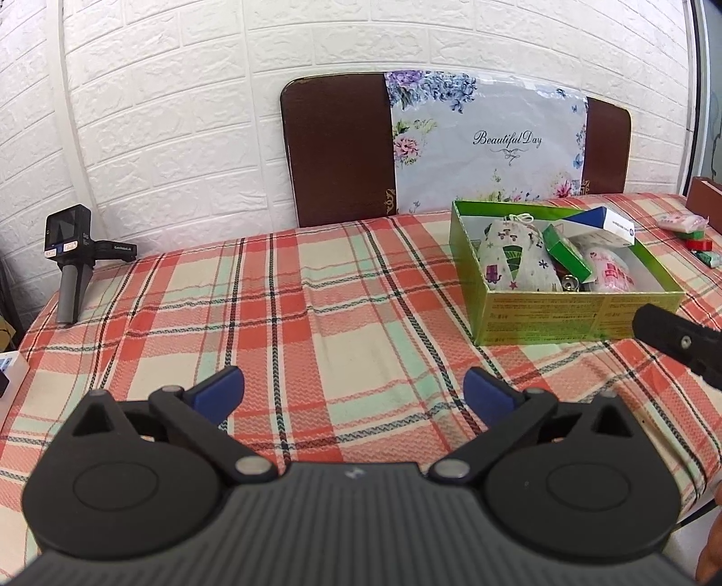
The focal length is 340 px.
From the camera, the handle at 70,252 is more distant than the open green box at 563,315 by 8.6 centimetres.
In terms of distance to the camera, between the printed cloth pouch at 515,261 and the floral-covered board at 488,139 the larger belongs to the floral-covered board.
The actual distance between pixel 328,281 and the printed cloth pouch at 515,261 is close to 22.3 centimetres.
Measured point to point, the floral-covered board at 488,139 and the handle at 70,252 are 71.8 centimetres apart.
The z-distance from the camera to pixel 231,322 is 36.5 centimetres.
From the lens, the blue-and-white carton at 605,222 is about 31.1 centimetres away.
